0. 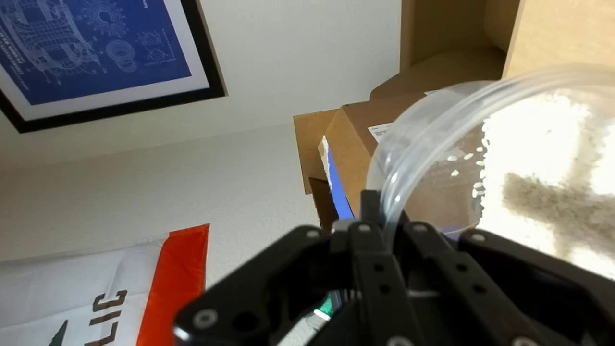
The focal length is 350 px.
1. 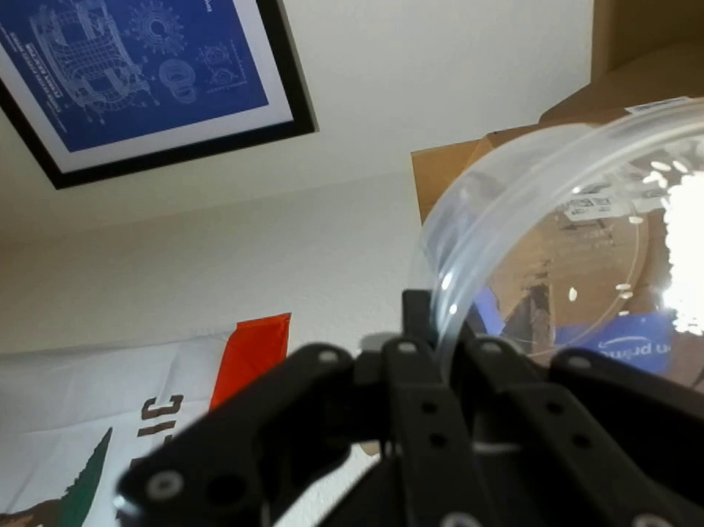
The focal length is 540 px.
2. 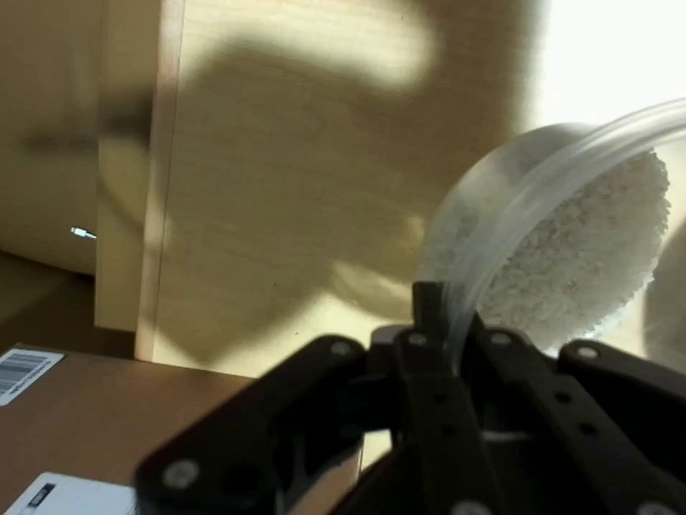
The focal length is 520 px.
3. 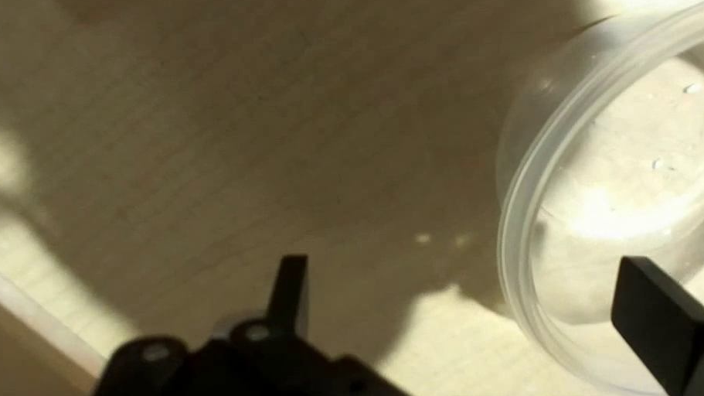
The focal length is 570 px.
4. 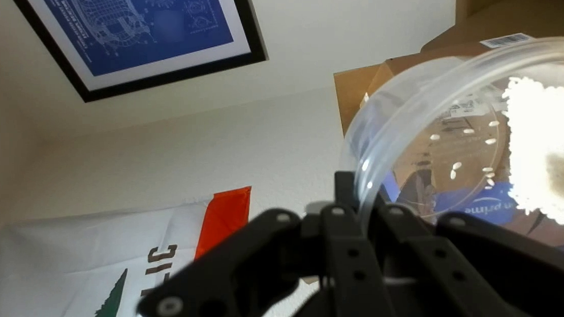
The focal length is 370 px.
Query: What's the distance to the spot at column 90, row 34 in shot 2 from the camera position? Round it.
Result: 0.7 metres
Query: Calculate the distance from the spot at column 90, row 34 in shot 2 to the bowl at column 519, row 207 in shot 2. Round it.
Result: 0.7 metres
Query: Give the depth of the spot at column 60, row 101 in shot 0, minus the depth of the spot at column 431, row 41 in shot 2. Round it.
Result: 0.9 metres
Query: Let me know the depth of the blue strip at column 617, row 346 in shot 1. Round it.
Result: 0.2 metres
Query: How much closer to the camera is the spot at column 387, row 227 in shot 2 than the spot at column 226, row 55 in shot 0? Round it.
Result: 0.9 metres
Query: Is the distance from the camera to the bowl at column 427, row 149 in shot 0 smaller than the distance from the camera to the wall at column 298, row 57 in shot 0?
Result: Yes
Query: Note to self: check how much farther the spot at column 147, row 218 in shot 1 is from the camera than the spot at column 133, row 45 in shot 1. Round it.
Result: 0.3 metres
